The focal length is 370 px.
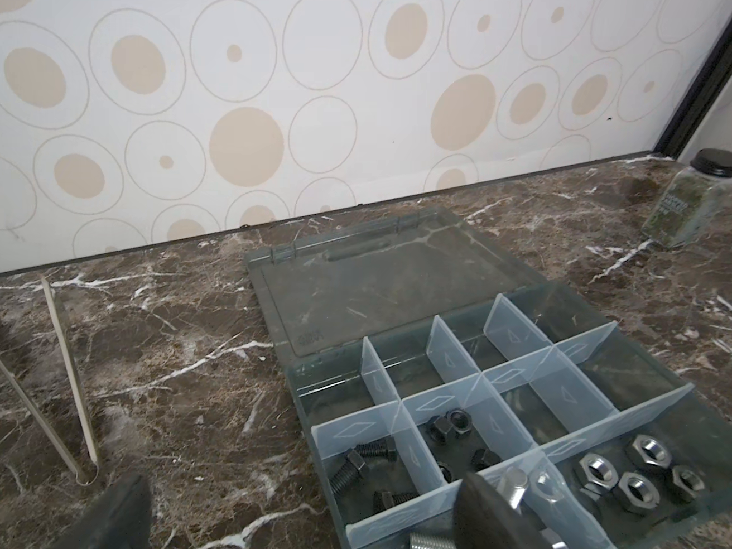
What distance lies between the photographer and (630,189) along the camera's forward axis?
663 millimetres

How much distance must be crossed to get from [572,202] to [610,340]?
11.73 inches

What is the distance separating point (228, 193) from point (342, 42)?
0.804 feet

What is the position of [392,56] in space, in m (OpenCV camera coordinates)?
(0.031, -0.272, 0.521)

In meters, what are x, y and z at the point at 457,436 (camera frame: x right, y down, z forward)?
(0.074, 0.129, 0.337)

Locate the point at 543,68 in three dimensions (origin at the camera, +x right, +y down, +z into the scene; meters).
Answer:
(0.257, -0.288, 0.623)

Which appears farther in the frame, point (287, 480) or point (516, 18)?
point (516, 18)

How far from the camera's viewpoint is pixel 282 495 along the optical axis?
0.292m

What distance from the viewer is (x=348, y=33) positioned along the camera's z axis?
481 mm

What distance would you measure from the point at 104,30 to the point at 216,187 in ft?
0.694

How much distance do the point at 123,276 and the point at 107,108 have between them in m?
0.195

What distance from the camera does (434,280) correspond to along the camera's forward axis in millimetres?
484

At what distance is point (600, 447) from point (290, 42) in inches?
19.87

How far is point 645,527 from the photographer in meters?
0.310

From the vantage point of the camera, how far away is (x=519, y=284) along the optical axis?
0.491m

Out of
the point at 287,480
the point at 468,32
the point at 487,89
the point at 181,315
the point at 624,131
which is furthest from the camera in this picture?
the point at 624,131

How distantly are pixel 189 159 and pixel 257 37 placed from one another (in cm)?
16.9

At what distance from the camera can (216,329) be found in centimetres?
40.2

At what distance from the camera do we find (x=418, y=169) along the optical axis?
64.7cm

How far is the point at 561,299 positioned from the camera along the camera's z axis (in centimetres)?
42.5

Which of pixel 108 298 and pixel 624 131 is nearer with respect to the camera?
pixel 108 298

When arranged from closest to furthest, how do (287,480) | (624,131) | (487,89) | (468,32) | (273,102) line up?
(287,480) → (273,102) → (468,32) → (487,89) → (624,131)

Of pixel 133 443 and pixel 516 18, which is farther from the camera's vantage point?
pixel 516 18
